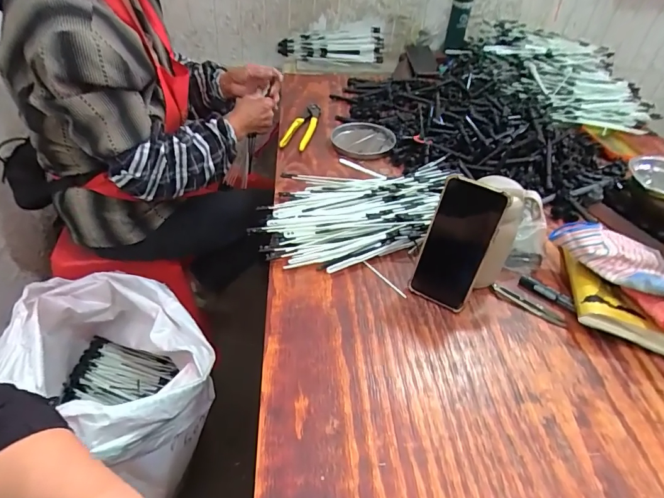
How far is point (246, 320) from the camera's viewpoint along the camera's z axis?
1.265m

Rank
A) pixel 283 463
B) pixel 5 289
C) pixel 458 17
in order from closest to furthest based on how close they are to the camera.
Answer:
pixel 283 463
pixel 5 289
pixel 458 17

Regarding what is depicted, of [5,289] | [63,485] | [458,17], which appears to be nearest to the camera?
[63,485]

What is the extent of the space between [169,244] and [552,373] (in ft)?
2.427

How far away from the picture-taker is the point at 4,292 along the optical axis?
1.022m

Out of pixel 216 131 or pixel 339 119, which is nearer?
pixel 216 131

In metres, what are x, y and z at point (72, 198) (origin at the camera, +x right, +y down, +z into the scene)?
(-0.511, -0.100, 0.796)

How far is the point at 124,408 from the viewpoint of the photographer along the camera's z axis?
66.5 centimetres

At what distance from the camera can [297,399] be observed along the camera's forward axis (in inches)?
16.89

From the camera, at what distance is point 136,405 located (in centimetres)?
67.2

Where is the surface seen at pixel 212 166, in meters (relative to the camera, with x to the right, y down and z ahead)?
(-0.233, -0.160, 0.787)

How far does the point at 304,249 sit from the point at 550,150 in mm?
532

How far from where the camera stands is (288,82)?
1081mm

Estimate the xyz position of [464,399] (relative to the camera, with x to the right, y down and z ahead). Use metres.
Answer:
(0.147, 0.166, 0.446)

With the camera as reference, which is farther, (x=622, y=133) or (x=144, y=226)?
(x=622, y=133)

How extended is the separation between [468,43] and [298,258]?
1.165 meters

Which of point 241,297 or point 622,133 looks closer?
point 622,133

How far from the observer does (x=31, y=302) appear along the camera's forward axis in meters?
0.792

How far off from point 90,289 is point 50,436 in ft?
2.161

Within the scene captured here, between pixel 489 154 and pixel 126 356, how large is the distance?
3.023 feet

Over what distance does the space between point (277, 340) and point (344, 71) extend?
3.171ft

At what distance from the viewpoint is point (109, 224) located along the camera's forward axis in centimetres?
80.5

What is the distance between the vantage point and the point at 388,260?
59.3cm
